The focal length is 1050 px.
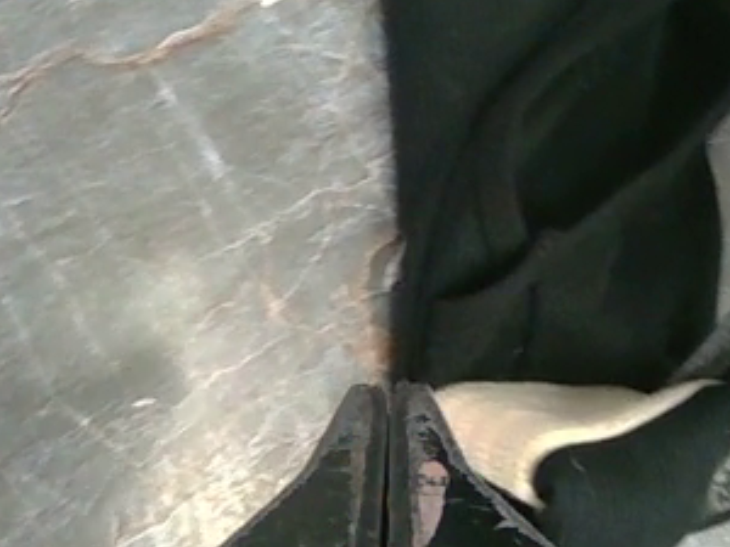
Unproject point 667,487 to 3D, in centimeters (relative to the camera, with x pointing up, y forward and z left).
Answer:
(-3.9, 18.7, -5.5)

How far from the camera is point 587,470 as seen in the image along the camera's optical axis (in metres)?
0.18

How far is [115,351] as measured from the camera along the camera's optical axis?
18.9 cm

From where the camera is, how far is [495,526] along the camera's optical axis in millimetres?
93

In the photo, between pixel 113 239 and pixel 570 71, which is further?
pixel 570 71

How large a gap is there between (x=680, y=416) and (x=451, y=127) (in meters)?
0.07

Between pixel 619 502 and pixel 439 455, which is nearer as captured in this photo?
pixel 439 455

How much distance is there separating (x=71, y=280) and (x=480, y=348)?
0.08 metres

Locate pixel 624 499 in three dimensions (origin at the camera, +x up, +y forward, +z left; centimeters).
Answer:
(-3.9, 18.1, -4.5)

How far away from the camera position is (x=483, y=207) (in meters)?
0.21

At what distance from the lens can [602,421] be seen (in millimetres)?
188

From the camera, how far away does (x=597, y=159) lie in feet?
0.74

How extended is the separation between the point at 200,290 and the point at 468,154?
6.0 cm

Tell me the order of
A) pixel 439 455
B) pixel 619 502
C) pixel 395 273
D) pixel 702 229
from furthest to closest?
pixel 702 229 > pixel 395 273 > pixel 619 502 > pixel 439 455

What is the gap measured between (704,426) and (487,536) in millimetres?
116

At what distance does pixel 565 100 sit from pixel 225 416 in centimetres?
9.6

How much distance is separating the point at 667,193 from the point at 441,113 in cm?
5.7

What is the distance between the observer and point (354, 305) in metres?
0.21

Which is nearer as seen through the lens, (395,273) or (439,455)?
(439,455)

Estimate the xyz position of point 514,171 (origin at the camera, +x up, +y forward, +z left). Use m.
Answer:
(0.021, 0.213, -0.031)

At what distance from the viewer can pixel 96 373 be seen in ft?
0.61

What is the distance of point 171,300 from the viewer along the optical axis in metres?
0.19

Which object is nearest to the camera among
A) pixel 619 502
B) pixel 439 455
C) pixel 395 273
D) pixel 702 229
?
pixel 439 455
